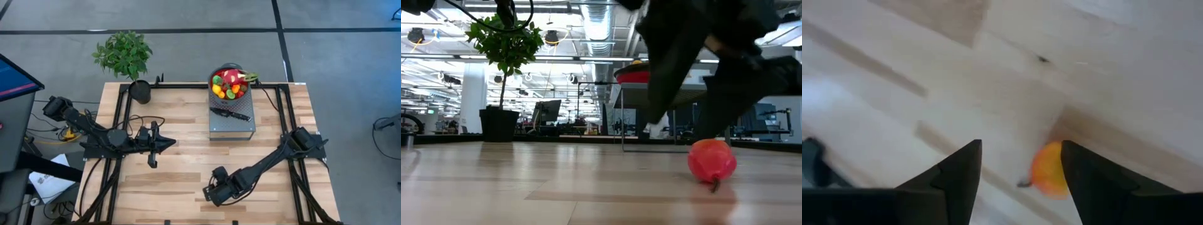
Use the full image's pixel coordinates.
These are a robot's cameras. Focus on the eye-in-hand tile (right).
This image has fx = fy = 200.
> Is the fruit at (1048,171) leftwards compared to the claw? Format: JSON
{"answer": false}
